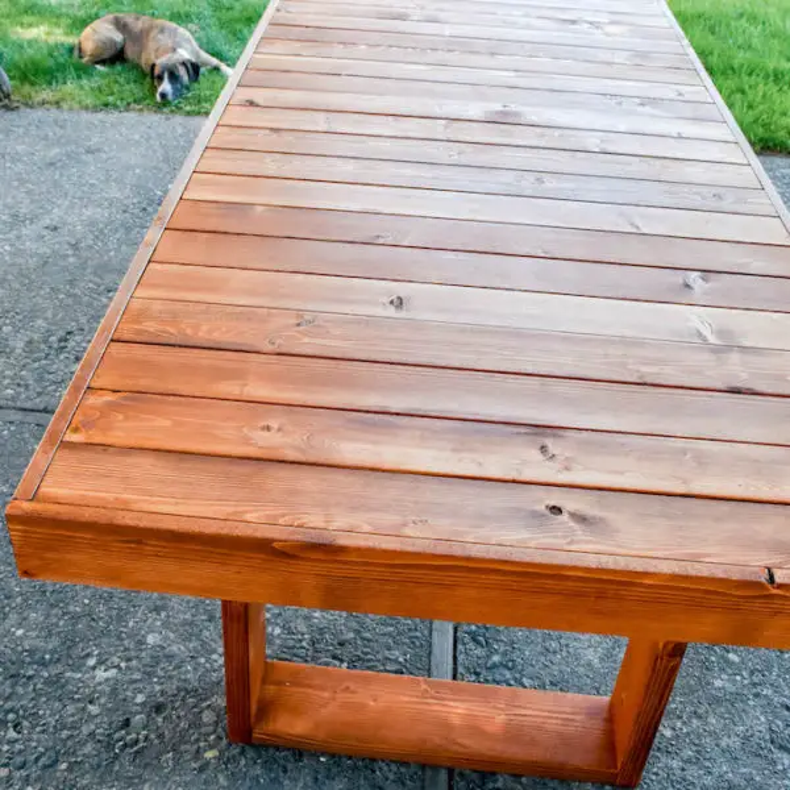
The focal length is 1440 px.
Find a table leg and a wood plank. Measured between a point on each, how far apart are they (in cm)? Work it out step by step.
Table leg: pixel (448, 711), depth: about 220.7 cm
Wood plank: pixel (487, 181), depth: about 237.6 cm
Gap in the image plane: about 83.9 cm
Depth gap = 237.6 - 220.7 = 16.9 cm
Total distance = sqrt(gap in the image plane^2 + depth gap^2) = sqrt(83.9^2 + 16.9^2) = 85.6 cm
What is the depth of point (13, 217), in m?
3.277
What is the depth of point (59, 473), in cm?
184.6
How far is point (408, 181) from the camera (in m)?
2.361
